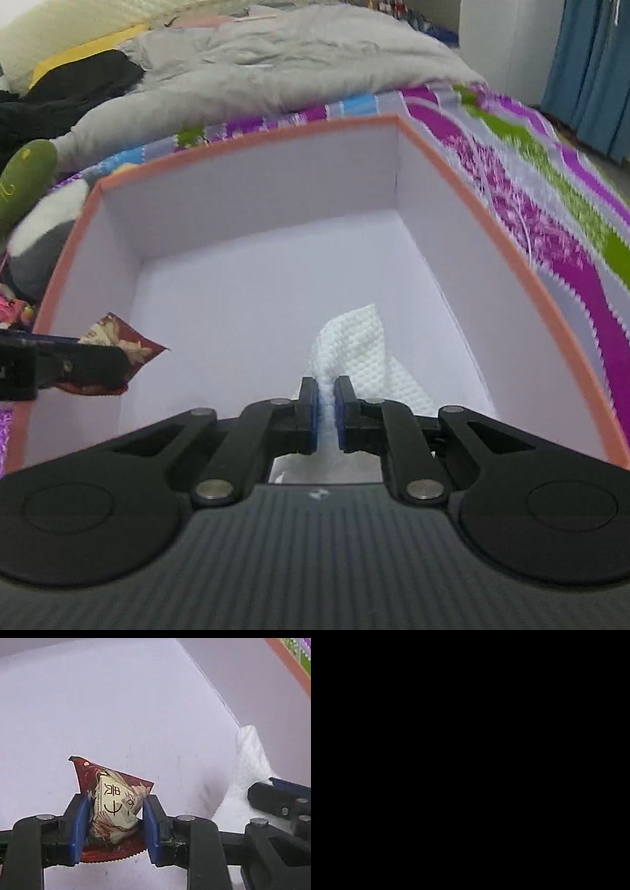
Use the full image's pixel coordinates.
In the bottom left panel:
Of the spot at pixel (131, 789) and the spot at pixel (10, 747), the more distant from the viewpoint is the spot at pixel (10, 747).
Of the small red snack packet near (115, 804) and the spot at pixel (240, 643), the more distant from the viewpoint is the spot at pixel (240, 643).
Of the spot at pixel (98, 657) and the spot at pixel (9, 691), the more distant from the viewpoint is the spot at pixel (98, 657).
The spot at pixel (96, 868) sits 10.2 inches from the camera.
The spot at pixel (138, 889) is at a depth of 10.5 inches.
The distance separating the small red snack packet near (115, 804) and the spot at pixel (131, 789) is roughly 0.5 inches.
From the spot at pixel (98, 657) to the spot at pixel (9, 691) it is 4.3 inches.
